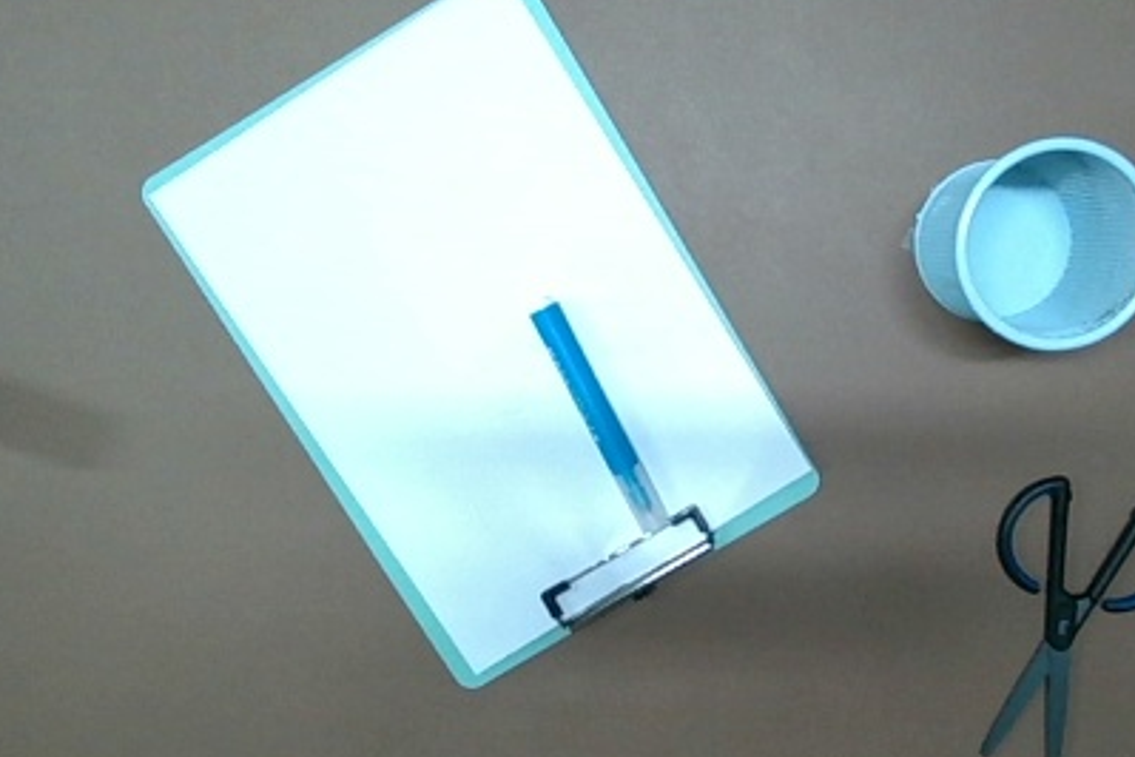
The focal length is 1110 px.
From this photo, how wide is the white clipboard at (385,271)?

Around 0.221 metres.

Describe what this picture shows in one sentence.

A blue marker lies on a clipboard holding white paper, with an empty light blue mesh cup and a pair of open black-handled scissors off to the right.

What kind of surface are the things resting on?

A plain brownish-grey surface

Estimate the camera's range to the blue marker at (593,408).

Around 0.554 metres.

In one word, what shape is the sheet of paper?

Rectangular

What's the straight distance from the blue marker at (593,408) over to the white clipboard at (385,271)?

Around 0.126 metres.

